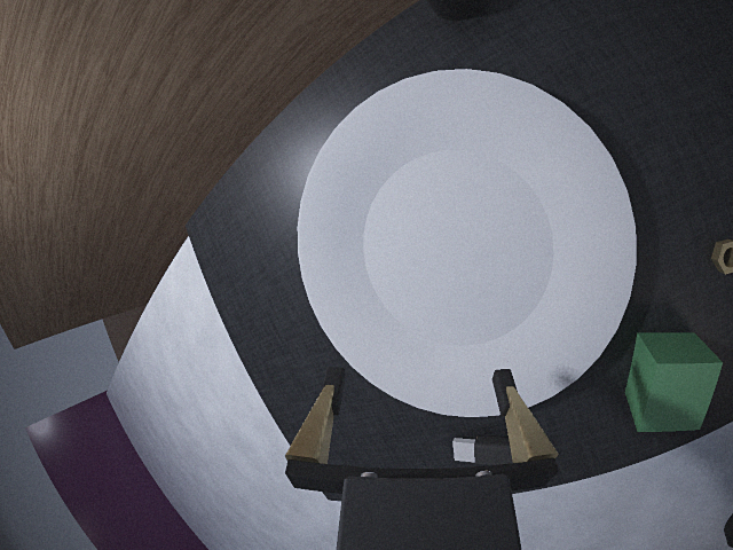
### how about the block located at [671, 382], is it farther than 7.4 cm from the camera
yes

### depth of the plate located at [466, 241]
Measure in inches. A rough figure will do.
8 in

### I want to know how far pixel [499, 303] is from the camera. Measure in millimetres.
197 mm

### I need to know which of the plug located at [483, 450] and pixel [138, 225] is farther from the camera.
pixel [138, 225]

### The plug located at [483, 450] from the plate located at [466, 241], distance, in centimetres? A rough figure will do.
16 cm

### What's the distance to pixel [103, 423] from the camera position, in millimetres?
1008 mm

